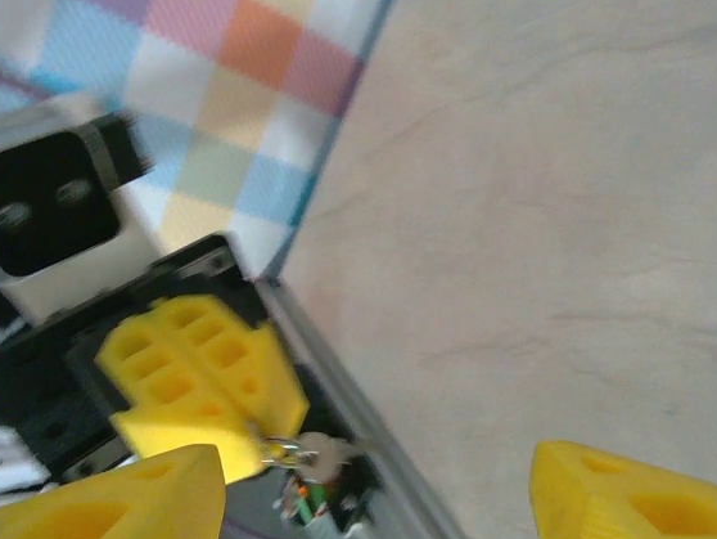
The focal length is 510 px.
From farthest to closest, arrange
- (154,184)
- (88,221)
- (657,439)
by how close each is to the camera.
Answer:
(154,184) > (657,439) > (88,221)

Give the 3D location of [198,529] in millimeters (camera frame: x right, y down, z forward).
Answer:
(-26, 43, 82)

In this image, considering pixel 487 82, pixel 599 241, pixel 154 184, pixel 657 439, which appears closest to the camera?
pixel 657 439

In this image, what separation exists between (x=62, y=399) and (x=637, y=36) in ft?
1.284

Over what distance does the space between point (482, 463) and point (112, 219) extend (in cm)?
30.1

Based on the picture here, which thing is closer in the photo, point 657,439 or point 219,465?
point 219,465

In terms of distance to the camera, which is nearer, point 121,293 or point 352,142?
point 121,293

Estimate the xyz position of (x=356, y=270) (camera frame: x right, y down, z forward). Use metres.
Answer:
(-0.002, 0.002, 0.560)

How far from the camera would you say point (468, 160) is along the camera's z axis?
452mm

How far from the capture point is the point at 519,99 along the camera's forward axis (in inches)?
16.38

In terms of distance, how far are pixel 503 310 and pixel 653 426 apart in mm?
132

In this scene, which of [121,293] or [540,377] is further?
[540,377]

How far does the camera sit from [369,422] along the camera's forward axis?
482 mm

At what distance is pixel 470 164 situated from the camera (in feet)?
1.468

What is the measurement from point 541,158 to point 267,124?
42.3 centimetres

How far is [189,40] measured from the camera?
24.15 inches

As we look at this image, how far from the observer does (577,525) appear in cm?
7.2

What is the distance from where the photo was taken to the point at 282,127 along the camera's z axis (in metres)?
0.704

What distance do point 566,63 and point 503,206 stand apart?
0.384 feet

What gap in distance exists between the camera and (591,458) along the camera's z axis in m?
0.080

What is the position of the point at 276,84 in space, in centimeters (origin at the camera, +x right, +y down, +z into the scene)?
(-10.9, -24.7, 67.8)

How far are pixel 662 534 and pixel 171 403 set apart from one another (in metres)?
0.118

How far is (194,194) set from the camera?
691 mm
